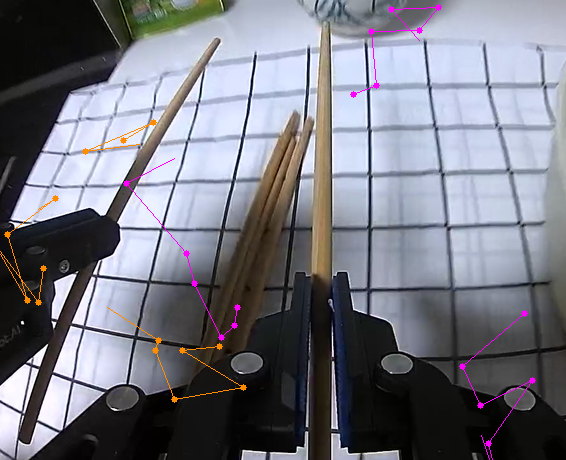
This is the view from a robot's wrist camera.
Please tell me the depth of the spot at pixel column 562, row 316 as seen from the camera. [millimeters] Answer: Around 162 mm.
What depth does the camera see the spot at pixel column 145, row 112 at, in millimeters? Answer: Close to 333 mm.
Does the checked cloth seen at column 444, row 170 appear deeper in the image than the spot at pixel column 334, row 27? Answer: no
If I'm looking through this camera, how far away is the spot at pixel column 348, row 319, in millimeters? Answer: Somewhere near 98 mm.
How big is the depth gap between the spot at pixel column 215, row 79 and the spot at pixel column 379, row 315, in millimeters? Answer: Around 114 mm, I think.
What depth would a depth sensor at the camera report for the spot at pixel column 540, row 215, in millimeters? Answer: Looks like 205 mm.
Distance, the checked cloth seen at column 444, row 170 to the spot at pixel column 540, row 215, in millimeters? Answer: It comes to 70 mm.
